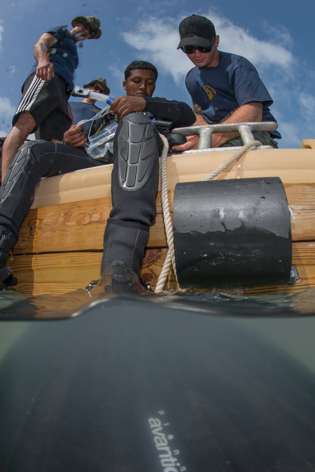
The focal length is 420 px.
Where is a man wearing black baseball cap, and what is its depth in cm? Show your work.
Location: (222, 86)
Opposite edges: (188, 16), (262, 144)
Size in pixels = sqrt((262 - 188)**2 + (144 - 16)**2) = 148 px
True size ~ 89.1 cm
Distance from the camera = focal length * true size / size in pixels = 420 * 89.1 / 148 = 252.9 cm
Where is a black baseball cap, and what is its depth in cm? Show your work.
Location: (196, 31)
Opposite edges: (179, 33), (215, 30)
Size in pixels = sqrt((215 - 179)**2 + (33 - 30)**2) = 36 px
True size ~ 21.7 cm
Distance from the camera = focal length * true size / size in pixels = 420 * 21.7 / 36 = 253.2 cm
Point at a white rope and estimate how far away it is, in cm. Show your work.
Location: (166, 221)
Opposite edges: (162, 134), (162, 290)
Size in pixels = 290 - 134 = 156 px
True size ~ 51.0 cm
Distance from the camera = focal length * true size / size in pixels = 420 * 51.0 / 156 = 137.3 cm
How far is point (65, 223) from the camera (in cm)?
159.5
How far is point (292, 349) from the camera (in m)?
1.112
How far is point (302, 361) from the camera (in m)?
1.100
